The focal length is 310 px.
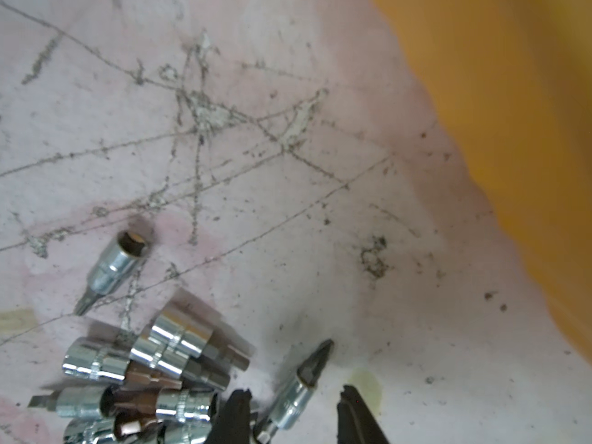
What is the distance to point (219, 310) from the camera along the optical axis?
0.10 metres

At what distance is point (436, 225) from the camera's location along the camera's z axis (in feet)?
0.31

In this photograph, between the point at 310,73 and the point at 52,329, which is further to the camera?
the point at 52,329

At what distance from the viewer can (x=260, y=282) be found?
0.329 ft

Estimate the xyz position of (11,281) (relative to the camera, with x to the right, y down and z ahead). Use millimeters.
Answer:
(-99, 19, 103)

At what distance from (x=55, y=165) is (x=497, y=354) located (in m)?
0.15

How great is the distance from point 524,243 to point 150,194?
115 millimetres

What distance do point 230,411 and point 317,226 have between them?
5.4cm

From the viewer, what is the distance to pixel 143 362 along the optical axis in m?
0.10

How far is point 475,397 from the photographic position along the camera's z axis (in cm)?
10.8

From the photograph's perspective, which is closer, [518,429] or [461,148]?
[461,148]

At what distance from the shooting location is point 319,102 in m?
0.09

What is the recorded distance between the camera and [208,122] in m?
0.09

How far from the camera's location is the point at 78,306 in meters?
0.10

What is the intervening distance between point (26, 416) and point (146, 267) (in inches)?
3.31

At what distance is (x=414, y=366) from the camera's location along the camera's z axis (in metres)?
0.11

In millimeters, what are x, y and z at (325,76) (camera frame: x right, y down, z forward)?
(8, -37, 84)

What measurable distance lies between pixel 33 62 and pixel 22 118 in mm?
16

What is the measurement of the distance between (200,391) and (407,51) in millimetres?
118

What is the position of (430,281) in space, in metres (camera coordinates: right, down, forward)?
(0.043, 0.018, 0.098)

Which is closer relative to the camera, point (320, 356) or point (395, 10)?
point (395, 10)
